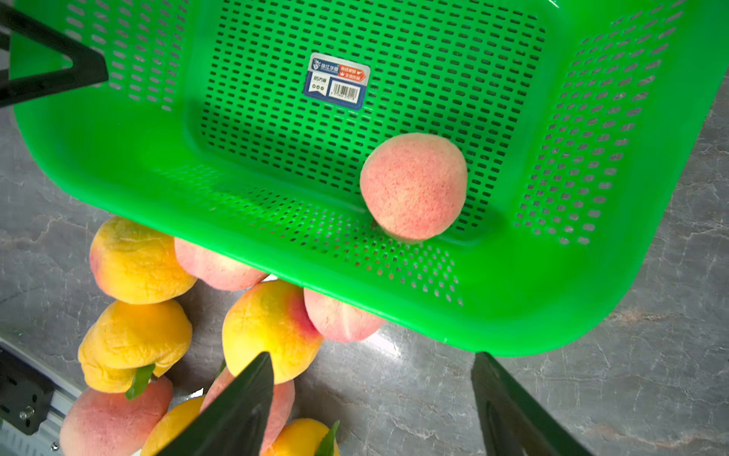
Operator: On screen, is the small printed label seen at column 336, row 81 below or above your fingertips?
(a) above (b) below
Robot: a
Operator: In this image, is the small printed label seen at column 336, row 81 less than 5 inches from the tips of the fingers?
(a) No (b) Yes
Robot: a
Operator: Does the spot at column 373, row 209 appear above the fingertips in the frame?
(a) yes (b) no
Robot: a
